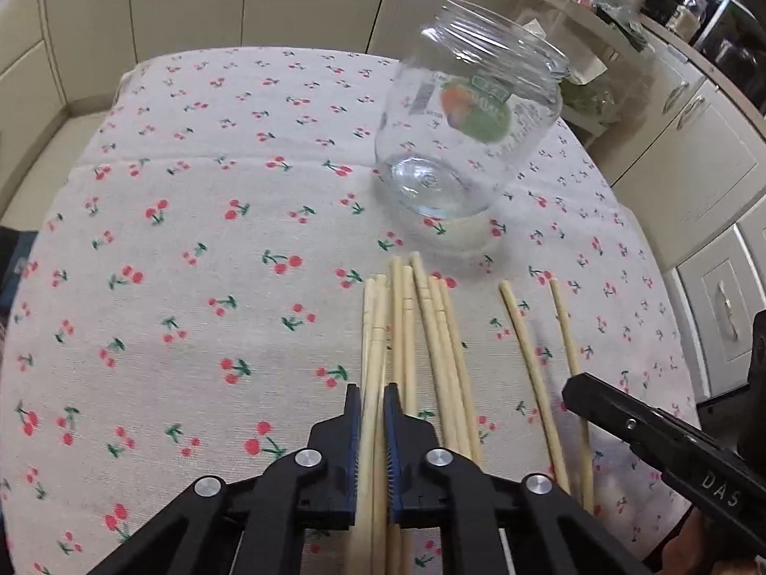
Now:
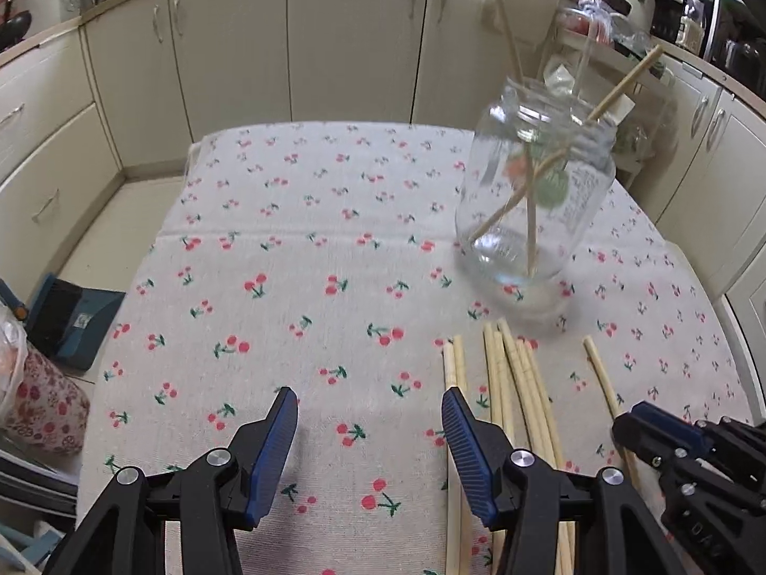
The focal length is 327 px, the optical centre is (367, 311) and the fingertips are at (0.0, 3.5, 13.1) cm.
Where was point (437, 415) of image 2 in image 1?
[331, 355]
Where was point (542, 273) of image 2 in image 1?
[470, 208]
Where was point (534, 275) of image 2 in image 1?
[461, 210]
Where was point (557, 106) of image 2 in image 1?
[503, 28]
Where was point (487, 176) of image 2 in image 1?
[418, 102]
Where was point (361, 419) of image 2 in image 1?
[247, 354]
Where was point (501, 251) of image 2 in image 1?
[426, 181]
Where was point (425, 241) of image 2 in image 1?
[342, 166]
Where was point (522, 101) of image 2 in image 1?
[461, 21]
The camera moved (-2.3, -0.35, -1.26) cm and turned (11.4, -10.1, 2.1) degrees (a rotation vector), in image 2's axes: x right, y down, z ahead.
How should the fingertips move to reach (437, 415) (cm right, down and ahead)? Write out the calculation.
Match in image 1: (331, 355)
Lens distortion: too large to triangulate
Estimated depth ≈ 14.4 cm
Right of the camera ≈ 3.3 cm
Down from the camera ≈ 4.8 cm
From the fingertips = (right, down, depth) - fingertips = (3.3, 4.8, 14.4) - (0.0, 3.5, 13.1) = (3.3, 1.3, 1.3) cm
Is that point where the fingertips would close? maybe
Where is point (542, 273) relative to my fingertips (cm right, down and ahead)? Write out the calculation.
Match in image 1: (470, 208)
Lens distortion: too large to triangulate
Estimated depth ≈ 18.7 cm
Right of the camera ≈ 11.2 cm
Down from the camera ≈ -2.4 cm
From the fingertips = (right, down, depth) - fingertips = (11.2, -2.4, 18.7) - (0.0, 3.5, 13.1) = (11.2, -5.9, 5.6) cm
Is that point where the fingertips would close? no
